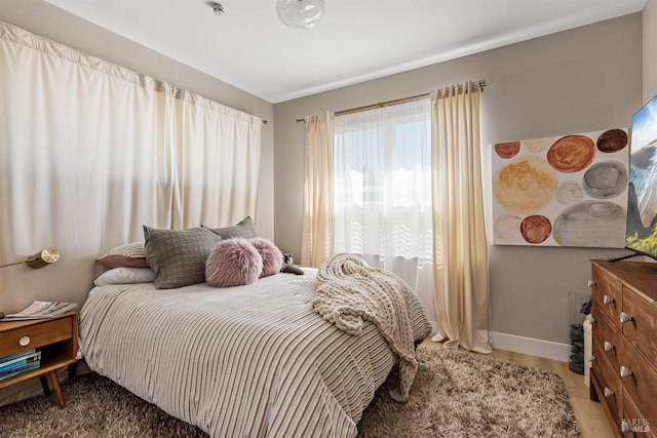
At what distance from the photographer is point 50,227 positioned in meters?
2.07

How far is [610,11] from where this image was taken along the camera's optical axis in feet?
7.39

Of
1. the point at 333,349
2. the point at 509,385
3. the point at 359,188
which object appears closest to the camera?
the point at 333,349

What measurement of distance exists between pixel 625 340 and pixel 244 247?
6.92ft

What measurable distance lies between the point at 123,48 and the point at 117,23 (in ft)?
0.62

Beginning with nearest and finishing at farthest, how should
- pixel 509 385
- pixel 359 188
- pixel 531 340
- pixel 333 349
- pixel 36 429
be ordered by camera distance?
pixel 333 349, pixel 36 429, pixel 509 385, pixel 531 340, pixel 359 188

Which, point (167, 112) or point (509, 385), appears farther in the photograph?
point (167, 112)

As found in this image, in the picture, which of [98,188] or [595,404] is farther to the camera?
[98,188]

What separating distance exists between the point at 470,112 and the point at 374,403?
243 cm

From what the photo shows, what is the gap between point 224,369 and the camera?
1299mm

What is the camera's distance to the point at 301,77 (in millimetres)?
3328

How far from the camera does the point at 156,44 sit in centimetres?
266

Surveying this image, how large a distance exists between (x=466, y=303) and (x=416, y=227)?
0.82 m

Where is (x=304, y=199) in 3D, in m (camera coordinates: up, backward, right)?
(0.23, -3.73, -0.29)

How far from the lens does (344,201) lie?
3.47 m

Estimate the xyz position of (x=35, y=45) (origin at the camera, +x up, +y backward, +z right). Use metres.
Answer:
(1.11, -1.99, -1.87)

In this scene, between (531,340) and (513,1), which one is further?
(531,340)

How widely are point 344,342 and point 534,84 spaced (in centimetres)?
259

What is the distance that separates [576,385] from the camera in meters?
2.08

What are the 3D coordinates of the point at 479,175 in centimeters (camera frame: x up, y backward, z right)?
(37, -271, 131)

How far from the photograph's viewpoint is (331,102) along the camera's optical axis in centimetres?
360

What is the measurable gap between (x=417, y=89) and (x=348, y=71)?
2.36ft

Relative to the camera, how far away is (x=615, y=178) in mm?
2281
